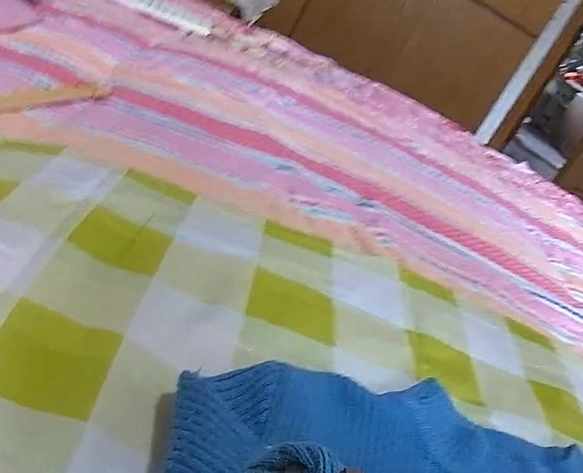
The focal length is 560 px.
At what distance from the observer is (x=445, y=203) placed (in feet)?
2.188

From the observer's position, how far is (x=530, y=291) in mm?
570

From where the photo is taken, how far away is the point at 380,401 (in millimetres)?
285

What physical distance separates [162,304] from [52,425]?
10.5 centimetres

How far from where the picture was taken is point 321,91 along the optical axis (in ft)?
2.765

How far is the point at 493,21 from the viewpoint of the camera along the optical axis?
1960 millimetres

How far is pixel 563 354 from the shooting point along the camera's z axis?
46.6 centimetres

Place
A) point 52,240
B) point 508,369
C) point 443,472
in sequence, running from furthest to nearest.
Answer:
1. point 508,369
2. point 52,240
3. point 443,472

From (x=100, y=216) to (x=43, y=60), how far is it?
0.324m

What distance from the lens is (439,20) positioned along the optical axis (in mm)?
1981

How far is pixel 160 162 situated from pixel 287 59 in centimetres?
55.5

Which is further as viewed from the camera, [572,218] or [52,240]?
[572,218]

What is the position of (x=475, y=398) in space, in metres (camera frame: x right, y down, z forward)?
(0.122, 0.105, 0.346)

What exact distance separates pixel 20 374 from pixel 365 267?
28.3cm

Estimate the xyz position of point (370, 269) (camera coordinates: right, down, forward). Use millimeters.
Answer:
(62, 25, 435)

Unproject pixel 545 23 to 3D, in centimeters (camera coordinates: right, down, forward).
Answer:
(96.7, -88.7, 193.9)

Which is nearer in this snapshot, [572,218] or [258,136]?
[258,136]

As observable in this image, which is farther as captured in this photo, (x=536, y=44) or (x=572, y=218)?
(x=536, y=44)

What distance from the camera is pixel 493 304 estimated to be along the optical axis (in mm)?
493

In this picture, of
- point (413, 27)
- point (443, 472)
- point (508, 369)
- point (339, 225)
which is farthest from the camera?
point (413, 27)

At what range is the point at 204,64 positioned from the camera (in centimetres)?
72.6

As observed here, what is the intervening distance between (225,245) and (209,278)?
47mm

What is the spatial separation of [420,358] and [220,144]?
0.290 m
